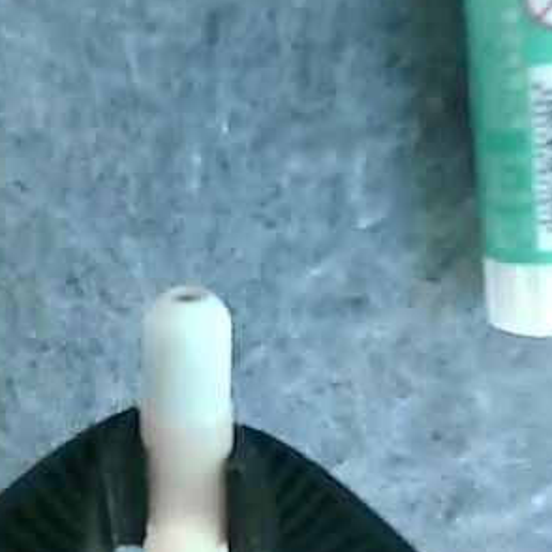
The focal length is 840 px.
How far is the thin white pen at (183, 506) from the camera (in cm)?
11.2
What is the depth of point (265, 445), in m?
0.117
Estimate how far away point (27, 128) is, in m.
0.136
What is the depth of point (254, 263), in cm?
14.4
